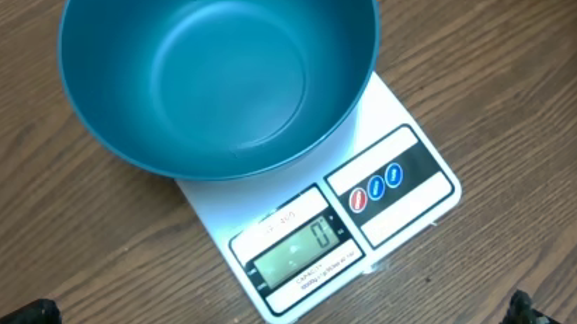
<question>Please verify whether the lens is less than 20in from the blue bowl at (219, 45). Yes or no?</question>
<answer>yes</answer>
<question>What is the distance between the blue bowl at (219, 45) and the surface at (403, 103), measured point to point in inches? Reply in plain English.</question>
<answer>Around 5.4in, point to point.</answer>
<question>Depth of the white scale at (344, 227) from the viewer in inches? Reply in plain English.</question>
<answer>Maybe 11.4in.</answer>
<question>In the actual world, the white scale at (344, 227) is how far from the surface at (223, 291) in inches? Reply in plain English.</question>
<answer>Roughly 3.5in in a straight line.</answer>
